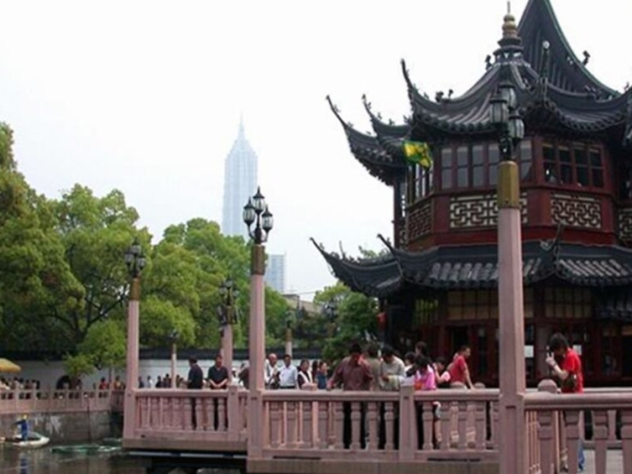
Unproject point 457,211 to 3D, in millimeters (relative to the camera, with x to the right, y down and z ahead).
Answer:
(2980, -529, 23088)

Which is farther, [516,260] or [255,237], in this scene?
[255,237]

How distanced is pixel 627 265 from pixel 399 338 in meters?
5.61

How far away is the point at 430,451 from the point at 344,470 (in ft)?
3.74

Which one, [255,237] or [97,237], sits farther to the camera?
[97,237]

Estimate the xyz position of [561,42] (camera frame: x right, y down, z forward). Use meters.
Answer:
(5.94, -4.72, 26.61)

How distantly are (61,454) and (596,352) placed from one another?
23.3 meters

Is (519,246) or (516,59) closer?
(519,246)

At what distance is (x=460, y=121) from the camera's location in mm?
23025

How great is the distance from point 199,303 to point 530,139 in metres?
34.5

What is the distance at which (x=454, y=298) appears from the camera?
2309cm

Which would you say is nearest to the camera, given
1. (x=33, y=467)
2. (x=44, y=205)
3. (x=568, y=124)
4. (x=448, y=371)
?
(x=448, y=371)

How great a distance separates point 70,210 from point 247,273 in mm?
22732

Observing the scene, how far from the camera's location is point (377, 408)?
1286 cm

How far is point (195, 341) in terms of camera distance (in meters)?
56.3

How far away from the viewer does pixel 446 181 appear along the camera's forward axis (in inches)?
912

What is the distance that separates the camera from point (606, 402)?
9260 mm

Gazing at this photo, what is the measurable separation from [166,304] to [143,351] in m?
6.53

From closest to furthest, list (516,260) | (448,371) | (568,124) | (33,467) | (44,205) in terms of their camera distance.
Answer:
(516,260) → (448,371) → (568,124) → (33,467) → (44,205)

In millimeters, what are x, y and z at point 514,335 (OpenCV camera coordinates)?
(1719, 853, 9531)

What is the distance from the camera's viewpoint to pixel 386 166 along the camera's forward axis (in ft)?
89.6

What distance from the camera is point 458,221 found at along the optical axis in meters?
23.1

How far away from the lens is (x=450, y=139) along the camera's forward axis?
2318 cm
